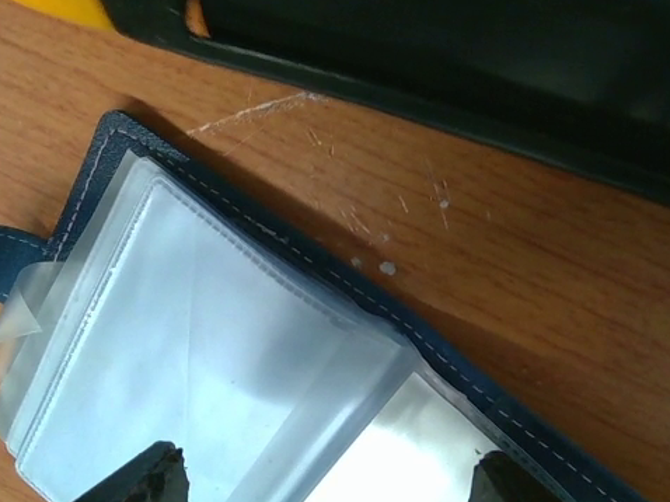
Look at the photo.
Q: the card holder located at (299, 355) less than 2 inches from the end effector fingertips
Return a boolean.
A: True
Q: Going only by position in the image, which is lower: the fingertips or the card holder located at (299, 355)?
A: The fingertips
